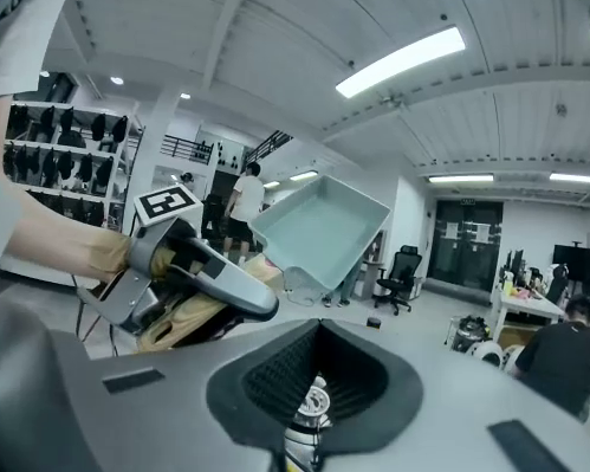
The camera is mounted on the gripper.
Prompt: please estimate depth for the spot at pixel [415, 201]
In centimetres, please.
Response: 324.3cm

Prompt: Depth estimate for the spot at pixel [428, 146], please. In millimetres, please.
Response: 2322mm

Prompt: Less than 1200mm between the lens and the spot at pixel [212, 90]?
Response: no

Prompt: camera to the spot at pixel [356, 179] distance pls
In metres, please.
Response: 3.630m

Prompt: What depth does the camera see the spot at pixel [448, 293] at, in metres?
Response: 3.260m

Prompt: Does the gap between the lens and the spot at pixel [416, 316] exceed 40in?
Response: yes

